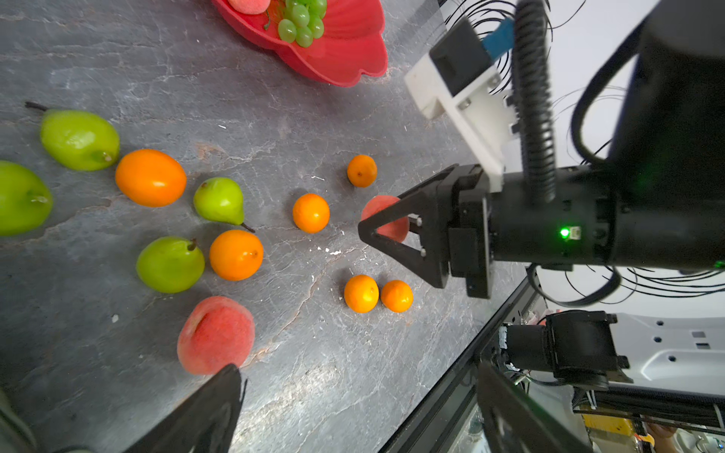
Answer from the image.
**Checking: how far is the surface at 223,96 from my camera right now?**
Approx. 21.4 cm

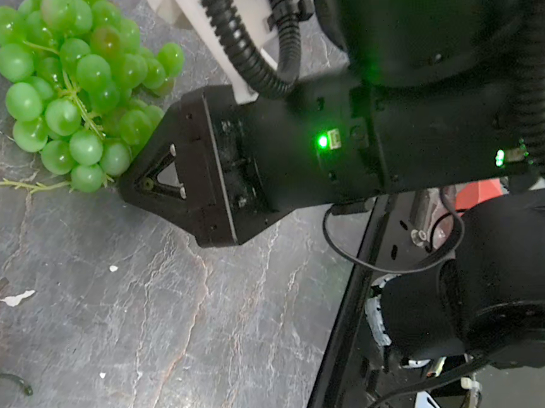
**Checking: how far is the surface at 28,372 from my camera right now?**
Approx. 19.2 cm

